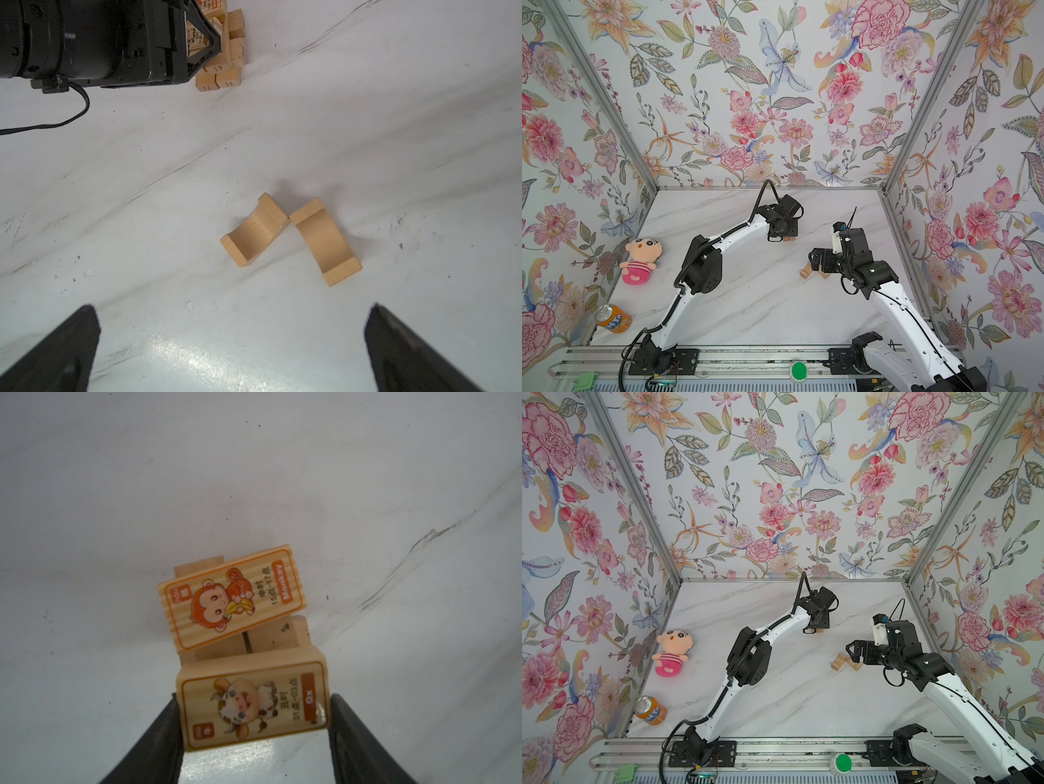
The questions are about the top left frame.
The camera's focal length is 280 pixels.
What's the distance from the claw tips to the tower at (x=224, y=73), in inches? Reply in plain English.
Straight-line range from the fingertips to the tower at (x=224, y=73): 10.0 inches.

